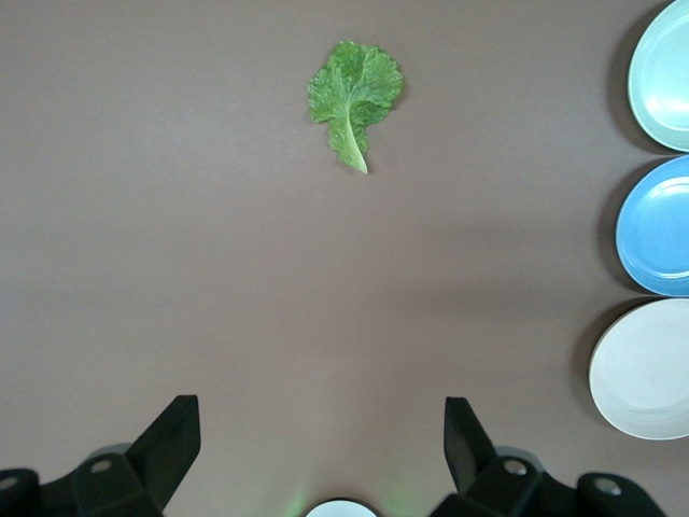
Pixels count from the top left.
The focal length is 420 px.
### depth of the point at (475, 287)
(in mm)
622 mm

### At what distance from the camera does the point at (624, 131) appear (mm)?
570 mm

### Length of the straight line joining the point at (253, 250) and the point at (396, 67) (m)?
0.326 m

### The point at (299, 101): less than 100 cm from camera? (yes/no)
yes

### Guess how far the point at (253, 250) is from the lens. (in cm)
62.2 cm

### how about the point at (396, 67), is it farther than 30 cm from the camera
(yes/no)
yes

